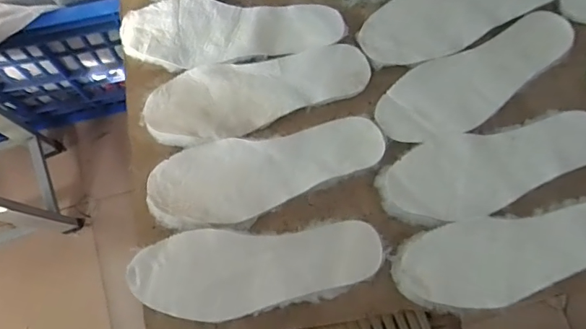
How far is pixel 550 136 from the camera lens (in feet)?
1.798

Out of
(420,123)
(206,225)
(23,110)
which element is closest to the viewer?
(206,225)

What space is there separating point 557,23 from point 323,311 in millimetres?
433

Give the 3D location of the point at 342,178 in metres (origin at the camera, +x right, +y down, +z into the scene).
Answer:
(0.052, 0.015, 0.516)

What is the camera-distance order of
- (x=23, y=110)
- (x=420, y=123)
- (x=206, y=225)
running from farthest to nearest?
(x=23, y=110) → (x=420, y=123) → (x=206, y=225)

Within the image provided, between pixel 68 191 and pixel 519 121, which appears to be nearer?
pixel 519 121

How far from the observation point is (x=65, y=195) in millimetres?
1065

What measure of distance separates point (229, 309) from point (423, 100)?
315mm

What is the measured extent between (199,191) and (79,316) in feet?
2.374

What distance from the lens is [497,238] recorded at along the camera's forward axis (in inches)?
20.50

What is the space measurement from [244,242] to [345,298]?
0.122 meters

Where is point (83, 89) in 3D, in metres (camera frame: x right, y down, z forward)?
(-0.428, -0.154, 0.897)

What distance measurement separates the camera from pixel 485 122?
552mm

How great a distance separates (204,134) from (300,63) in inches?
5.44

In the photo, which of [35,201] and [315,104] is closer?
[315,104]

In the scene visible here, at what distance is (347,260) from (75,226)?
0.779m

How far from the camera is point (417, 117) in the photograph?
21.22 inches

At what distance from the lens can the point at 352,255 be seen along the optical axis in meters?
0.497

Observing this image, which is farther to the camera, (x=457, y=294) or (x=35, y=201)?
(x=35, y=201)

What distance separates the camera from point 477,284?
0.510 meters

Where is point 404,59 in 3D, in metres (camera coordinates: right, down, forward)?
(0.128, -0.123, 0.551)

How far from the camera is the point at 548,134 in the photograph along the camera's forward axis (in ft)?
1.803

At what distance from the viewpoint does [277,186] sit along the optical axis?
50.7 centimetres
